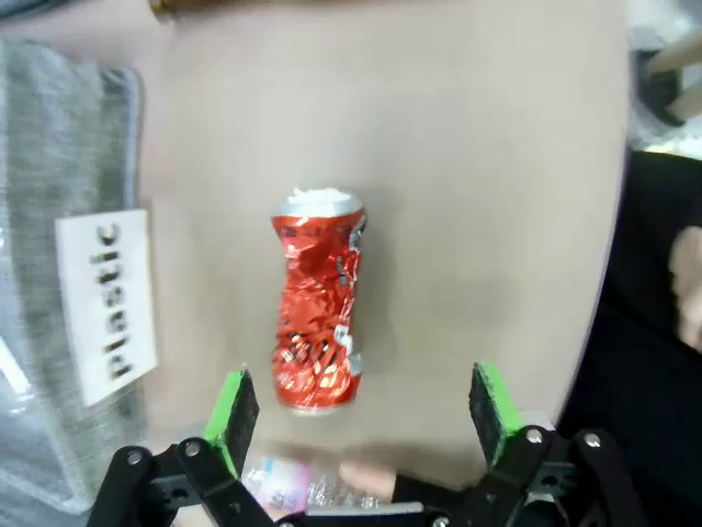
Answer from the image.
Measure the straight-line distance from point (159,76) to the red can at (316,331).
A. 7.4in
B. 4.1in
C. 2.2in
A
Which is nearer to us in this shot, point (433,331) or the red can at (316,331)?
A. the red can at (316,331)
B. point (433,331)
A
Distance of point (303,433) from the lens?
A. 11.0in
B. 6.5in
A
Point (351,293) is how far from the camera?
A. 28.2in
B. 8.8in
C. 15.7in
B
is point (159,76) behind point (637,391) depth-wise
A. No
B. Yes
A
